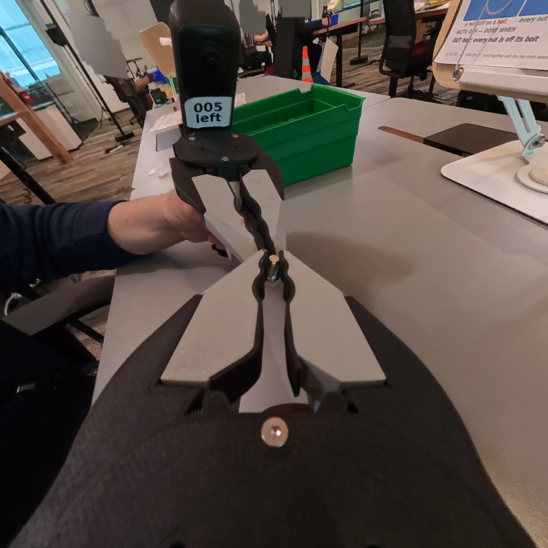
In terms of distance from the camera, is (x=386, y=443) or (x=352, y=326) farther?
(x=352, y=326)

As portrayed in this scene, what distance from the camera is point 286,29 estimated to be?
69.86 inches

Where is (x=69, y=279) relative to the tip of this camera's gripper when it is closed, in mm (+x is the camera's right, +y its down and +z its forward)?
(-1443, 56, 1468)

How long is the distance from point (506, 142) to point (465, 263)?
12.19 inches

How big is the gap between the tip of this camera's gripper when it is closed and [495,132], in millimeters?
527

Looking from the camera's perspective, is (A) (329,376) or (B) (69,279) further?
(B) (69,279)

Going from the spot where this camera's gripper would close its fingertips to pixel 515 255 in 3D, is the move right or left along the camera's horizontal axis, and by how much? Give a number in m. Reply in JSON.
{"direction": "right", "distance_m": 0.249}

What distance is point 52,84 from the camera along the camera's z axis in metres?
4.715

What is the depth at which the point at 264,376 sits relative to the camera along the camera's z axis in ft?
0.668

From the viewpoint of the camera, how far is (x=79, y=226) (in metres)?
0.320

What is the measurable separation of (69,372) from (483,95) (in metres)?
2.867

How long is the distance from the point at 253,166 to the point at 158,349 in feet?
0.581

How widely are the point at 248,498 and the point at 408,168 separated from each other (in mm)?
468

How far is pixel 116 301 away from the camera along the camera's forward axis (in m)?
0.308

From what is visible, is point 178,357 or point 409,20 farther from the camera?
point 409,20

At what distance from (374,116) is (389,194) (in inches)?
14.33

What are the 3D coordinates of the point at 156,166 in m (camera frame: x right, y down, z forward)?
(-0.314, -0.287, 0.616)

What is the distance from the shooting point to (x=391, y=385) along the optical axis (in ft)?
0.207

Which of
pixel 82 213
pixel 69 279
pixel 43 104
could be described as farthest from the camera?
pixel 43 104

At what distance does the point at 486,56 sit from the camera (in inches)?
9.59

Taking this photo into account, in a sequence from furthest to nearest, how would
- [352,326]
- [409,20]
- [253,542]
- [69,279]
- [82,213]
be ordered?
1. [409,20]
2. [69,279]
3. [82,213]
4. [352,326]
5. [253,542]

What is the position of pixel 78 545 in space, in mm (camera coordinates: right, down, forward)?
(-31, 43, 36)

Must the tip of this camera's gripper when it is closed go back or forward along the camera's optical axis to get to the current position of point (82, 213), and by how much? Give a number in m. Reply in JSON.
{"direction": "forward", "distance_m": 0.172}

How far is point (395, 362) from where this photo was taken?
6.9 centimetres

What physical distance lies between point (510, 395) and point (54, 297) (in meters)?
0.645

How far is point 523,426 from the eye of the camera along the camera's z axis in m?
0.150

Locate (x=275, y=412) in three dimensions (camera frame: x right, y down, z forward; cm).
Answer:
(0.1, 11.0, 18.3)
